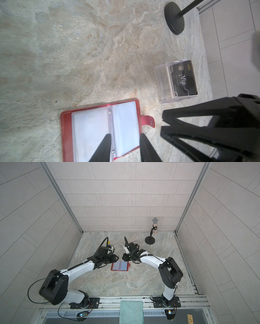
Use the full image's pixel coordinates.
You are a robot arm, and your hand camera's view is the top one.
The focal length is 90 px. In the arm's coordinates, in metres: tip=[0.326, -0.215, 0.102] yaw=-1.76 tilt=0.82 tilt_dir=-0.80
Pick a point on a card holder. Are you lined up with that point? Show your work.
Card holder: at (90, 126)
Spot straight below the gripper: (99, 122)
Offset right in the image ~ -0.015 m
Offset up in the image ~ -0.005 m
Image right, in the arm's axes = (cos(yaw), sin(yaw)) = (cos(-1.76), sin(-1.76)) = (-0.188, -0.982)
Image up, in the arm's axes = (-sin(yaw), cos(yaw)) = (0.982, -0.188)
Move = offset right * image right + offset up * image up = -0.015 * (-0.188, -0.982) + (-0.005) * (0.982, -0.188) = (-0.002, 0.016) m
Goal = tip + move = (0.326, -0.215) + (-0.002, 0.016) = (0.324, -0.199) m
Distance to move = sqrt((-0.002)**2 + 0.016**2) = 0.016 m
Lined up (within 0.02 m)? 0.016 < 0.02, so yes
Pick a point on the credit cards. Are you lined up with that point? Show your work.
Credit cards: at (182, 78)
Spot straight below the gripper: (99, 122)
Offset right in the image ~ 0.219 m
Offset up in the image ~ 0.095 m
Image right, in the arm's axes = (cos(yaw), sin(yaw)) = (cos(-1.76), sin(-1.76)) = (-0.188, -0.982)
Image up, in the arm's axes = (-sin(yaw), cos(yaw)) = (0.982, -0.188)
Move = offset right * image right + offset up * image up = 0.219 * (-0.188, -0.982) + 0.095 * (0.982, -0.188) = (0.052, -0.233) m
Goal = tip + move = (0.326, -0.215) + (0.052, -0.233) = (0.378, -0.448) m
Distance to move = sqrt(0.052**2 + (-0.233)**2) = 0.239 m
Lined up (within 0.02 m)? 0.239 >= 0.02, so no
